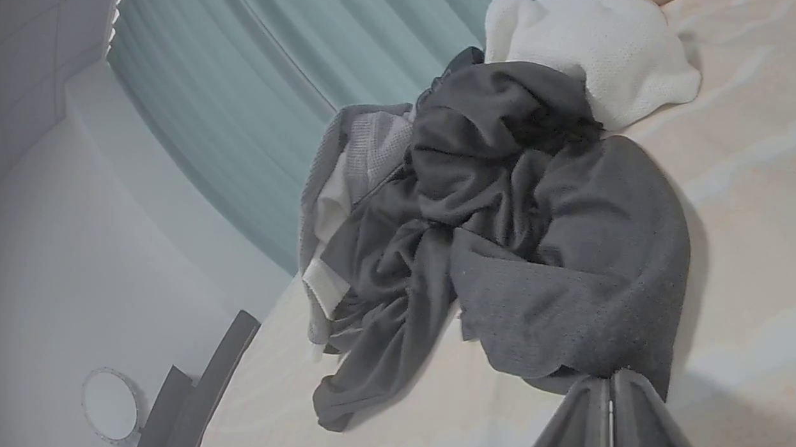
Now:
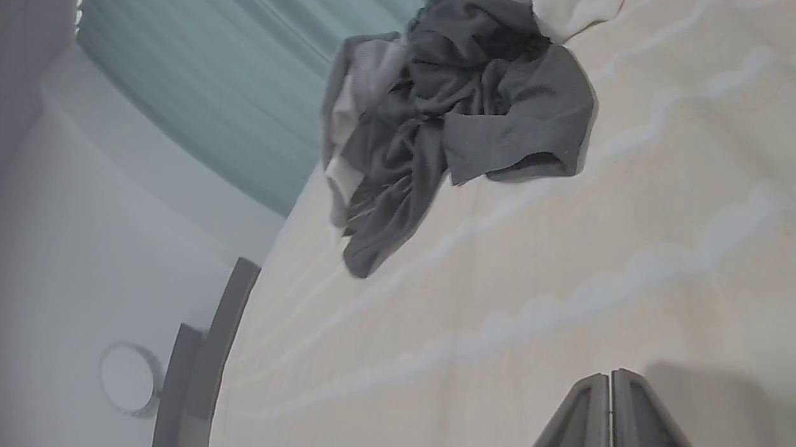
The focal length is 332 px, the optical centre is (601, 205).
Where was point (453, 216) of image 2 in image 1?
[463, 409]
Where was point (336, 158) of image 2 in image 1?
[317, 260]
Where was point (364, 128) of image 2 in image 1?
[354, 224]
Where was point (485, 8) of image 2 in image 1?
[520, 80]
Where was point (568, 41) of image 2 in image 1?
[631, 130]
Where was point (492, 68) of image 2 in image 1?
[526, 163]
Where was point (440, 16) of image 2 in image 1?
[458, 87]
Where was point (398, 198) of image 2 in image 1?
[388, 329]
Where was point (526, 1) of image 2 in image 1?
[577, 73]
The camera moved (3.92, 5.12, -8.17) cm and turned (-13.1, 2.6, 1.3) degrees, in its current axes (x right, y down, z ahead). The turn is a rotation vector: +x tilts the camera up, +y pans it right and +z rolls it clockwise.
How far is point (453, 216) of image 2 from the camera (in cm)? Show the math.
Same point in image 1: (463, 409)
Lens distortion: too large to triangulate
Depth ≈ 23.1 cm
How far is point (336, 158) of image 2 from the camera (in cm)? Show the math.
Same point in image 1: (317, 260)
Lens distortion: too large to triangulate
Depth ≈ 30.2 cm
